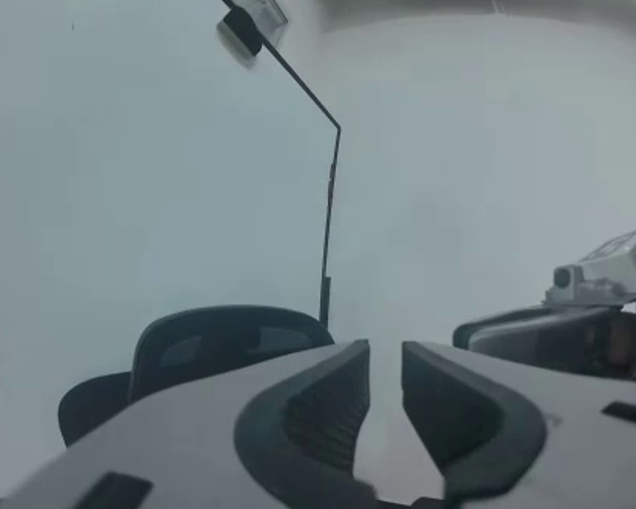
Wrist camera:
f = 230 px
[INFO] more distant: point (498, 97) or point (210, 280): point (498, 97)
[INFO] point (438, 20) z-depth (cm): 81
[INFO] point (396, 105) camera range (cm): 89
